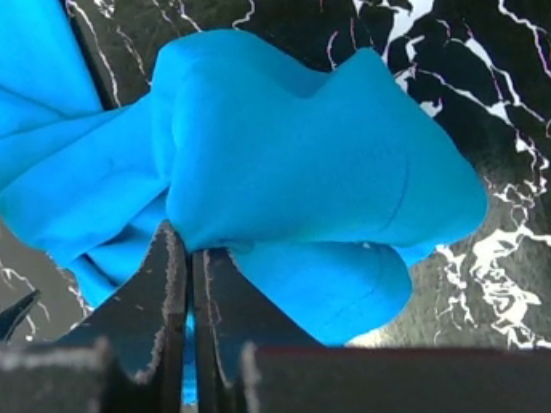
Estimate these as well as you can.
Q1. Camera-to-point (268, 277) range? Reply in plain English.
A1. Measured from the camera, point (268, 277) is 0.159 m away.

Q2. Depth estimate for point (69, 276), please. Reply in plain English.
A2. Point (69, 276) sits 0.471 m from the camera.

Q3. Nearer to camera: point (26, 328), or point (117, 132)? Reply in plain English.
A3. Looking at point (26, 328) and point (117, 132), the camera sits closer to point (117, 132).

Q4. Give me the range from the camera to point (430, 60). Reply in plain English.
A4. Looking through the camera, point (430, 60) is about 0.327 m away.

Q5. How far do you reckon point (26, 328) is from point (76, 316)? Reply in plain English.
A5. As the crow flies, point (26, 328) to point (76, 316) is 0.061 m.

